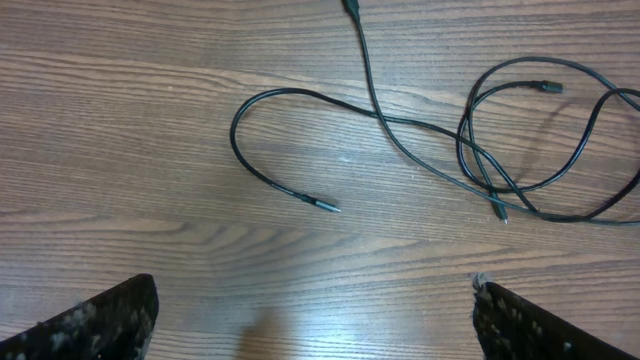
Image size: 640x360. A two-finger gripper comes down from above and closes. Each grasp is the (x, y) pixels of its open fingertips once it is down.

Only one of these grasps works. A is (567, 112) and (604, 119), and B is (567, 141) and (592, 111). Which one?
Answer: A

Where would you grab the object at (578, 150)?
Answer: [[562, 119], [597, 133]]

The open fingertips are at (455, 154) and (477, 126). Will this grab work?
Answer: No

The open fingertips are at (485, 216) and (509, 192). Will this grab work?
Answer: No

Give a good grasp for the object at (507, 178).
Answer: [[489, 182], [507, 163]]

